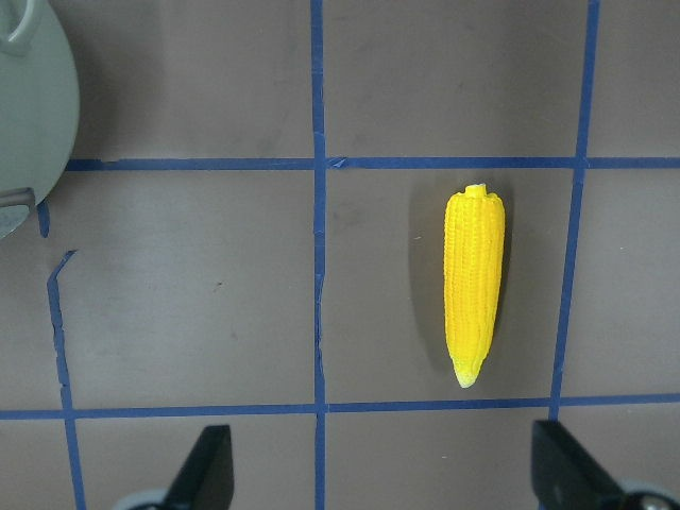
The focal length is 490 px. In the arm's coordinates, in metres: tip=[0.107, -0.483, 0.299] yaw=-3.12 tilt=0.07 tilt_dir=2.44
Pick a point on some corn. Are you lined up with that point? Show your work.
Corn: at (475, 215)
Where the gripper would land: (340, 270)
Gap right in the image ~ 0.112 m
Gap up in the image ~ 0.052 m
Image right, in the arm's axes = (cos(yaw), sin(yaw)) = (cos(-3.12), sin(-3.12)) = (-1.000, -0.022)
Image up, in the arm's axes = (-sin(yaw), cos(yaw)) = (0.022, -1.000)
Move = gap right * image right + gap up * image up = 0.112 * (-1.000, -0.022) + 0.052 * (0.022, -1.000) = (-0.111, -0.054) m
New position = tip + move = (0.107, -0.483) + (-0.111, -0.054) = (-0.004, -0.537) m
Distance to move = sqrt((-0.111)**2 + (-0.054)**2) = 0.123 m
Lined up (within 0.02 m)? 0.123 >= 0.02, so no
